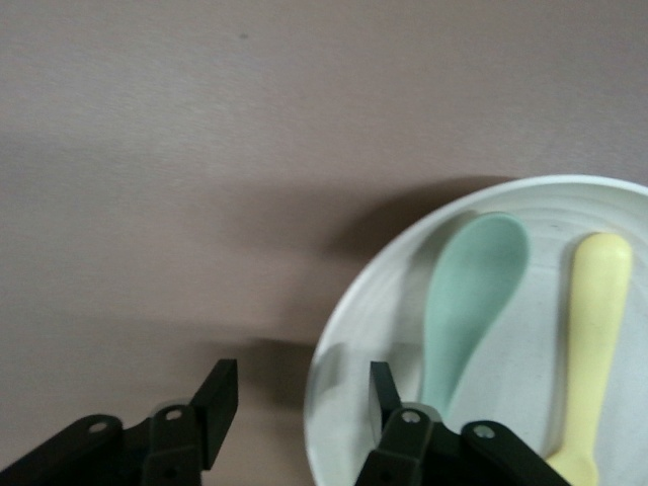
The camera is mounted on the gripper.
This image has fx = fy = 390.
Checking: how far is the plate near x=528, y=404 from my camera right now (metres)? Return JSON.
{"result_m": 0.190}
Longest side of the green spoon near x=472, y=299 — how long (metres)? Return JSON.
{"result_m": 0.078}
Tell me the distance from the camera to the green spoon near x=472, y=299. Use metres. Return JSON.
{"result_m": 0.172}
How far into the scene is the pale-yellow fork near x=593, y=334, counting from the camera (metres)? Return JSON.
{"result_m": 0.179}
